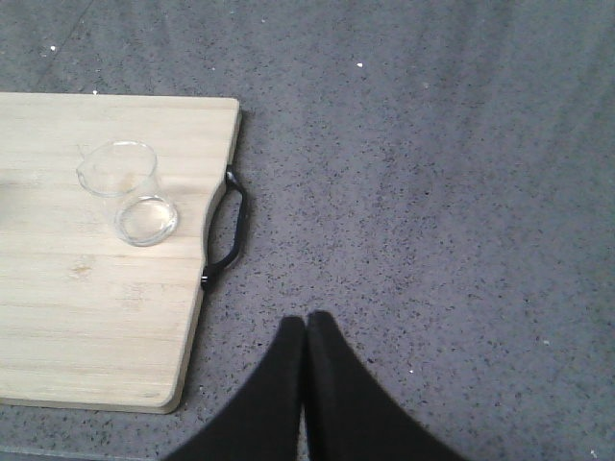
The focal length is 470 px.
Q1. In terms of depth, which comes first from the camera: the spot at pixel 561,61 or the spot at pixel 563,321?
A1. spot at pixel 563,321

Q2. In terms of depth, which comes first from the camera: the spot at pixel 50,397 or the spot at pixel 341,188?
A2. spot at pixel 50,397

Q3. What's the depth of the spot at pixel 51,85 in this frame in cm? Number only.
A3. 47.6

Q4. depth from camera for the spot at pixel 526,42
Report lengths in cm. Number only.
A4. 51.3

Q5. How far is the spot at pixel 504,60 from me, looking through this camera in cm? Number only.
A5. 49.4

